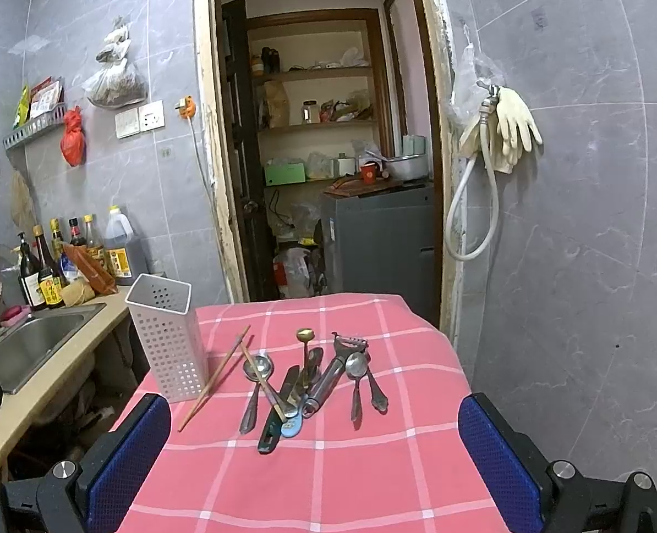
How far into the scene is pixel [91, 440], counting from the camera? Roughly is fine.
about 720 mm
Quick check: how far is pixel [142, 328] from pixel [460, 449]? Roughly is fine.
about 409 mm
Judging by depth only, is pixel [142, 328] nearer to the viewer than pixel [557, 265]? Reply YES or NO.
YES
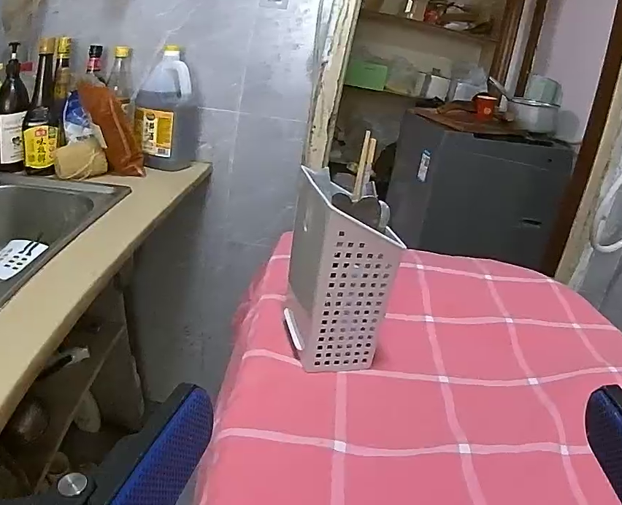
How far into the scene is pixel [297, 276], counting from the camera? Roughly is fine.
about 458 mm
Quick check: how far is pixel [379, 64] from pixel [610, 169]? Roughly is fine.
about 1282 mm
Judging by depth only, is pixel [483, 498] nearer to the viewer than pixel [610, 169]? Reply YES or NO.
YES
